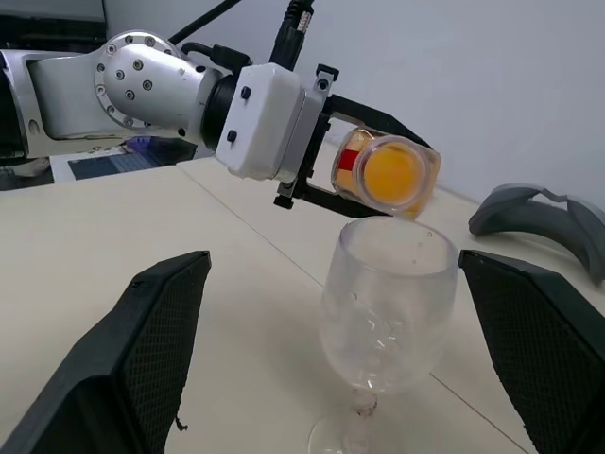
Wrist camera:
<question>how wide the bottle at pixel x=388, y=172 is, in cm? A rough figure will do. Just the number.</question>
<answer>4</answer>
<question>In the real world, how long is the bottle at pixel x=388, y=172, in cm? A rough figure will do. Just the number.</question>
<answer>5</answer>
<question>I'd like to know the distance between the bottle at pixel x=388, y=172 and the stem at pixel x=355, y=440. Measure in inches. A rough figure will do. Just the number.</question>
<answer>8</answer>
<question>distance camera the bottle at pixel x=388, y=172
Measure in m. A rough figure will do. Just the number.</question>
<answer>0.19</answer>
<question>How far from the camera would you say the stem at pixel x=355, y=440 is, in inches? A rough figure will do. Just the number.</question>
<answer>10</answer>
